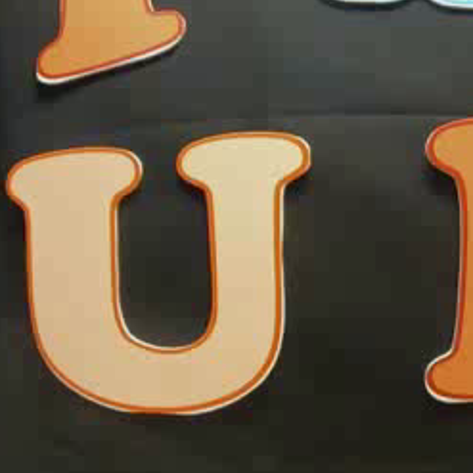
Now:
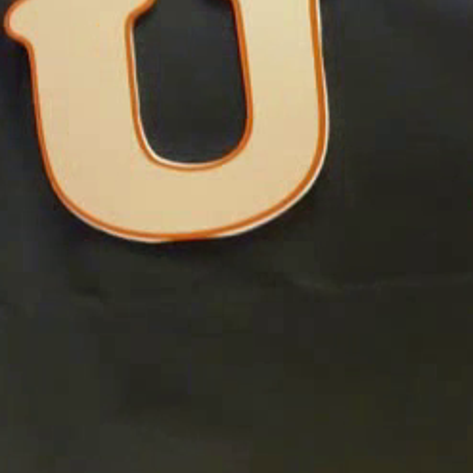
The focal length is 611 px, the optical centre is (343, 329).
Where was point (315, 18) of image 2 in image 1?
[278, 218]
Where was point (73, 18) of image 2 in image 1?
[66, 191]
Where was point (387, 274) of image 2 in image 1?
[331, 456]
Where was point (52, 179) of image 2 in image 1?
[39, 342]
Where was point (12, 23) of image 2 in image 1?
[12, 186]
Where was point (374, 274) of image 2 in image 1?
[318, 455]
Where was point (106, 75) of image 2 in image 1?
[91, 252]
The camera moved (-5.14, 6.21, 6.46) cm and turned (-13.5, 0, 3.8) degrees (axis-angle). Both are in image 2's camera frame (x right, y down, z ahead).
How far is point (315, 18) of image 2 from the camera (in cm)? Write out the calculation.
In image 1: (278, 218)
Lens distortion: too large to triangulate
Estimated depth ≈ 51.5 cm
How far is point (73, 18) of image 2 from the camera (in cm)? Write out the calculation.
In image 1: (66, 191)
Lens distortion: too large to triangulate
Estimated depth ≈ 50.8 cm
